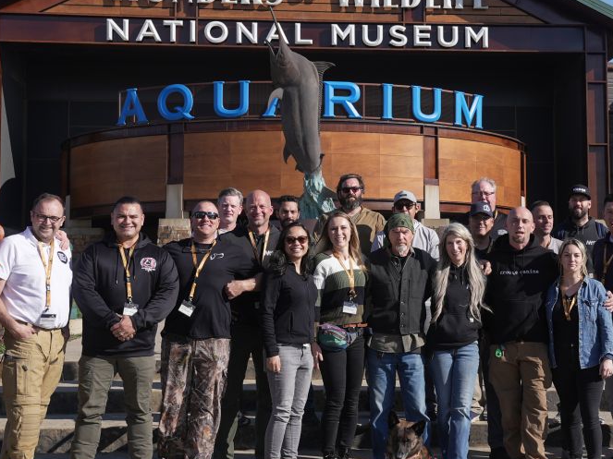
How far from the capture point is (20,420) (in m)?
5.57

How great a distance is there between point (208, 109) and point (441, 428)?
15406 millimetres

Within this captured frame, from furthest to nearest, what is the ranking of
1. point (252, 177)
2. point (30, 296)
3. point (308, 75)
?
point (252, 177) → point (308, 75) → point (30, 296)

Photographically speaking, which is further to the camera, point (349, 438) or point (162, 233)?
point (162, 233)

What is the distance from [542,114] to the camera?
78.5 feet

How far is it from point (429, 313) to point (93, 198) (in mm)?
16718

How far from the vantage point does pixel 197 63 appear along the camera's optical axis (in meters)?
23.6

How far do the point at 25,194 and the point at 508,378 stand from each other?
20.7 meters

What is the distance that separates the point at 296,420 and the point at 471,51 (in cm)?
1730

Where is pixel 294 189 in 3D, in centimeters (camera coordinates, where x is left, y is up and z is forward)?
(29, 97, 1943)

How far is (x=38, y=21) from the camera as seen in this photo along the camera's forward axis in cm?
2189

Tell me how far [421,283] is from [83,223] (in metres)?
17.7

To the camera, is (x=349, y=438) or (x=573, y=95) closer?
(x=349, y=438)

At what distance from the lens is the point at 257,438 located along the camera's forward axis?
6.43 m

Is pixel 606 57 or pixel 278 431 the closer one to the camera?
pixel 278 431

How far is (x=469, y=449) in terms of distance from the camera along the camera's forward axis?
23.0 feet

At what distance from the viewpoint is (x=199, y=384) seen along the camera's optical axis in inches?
237

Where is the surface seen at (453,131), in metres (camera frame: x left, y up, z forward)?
(-3.82, 2.55, 20.33)

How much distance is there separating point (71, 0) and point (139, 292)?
18.2 metres

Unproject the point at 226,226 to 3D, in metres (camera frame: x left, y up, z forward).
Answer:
(0.66, 0.02, 6.59)

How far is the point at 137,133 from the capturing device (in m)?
20.7

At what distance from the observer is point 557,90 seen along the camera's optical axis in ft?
77.1

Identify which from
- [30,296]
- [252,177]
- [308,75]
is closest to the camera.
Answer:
[30,296]
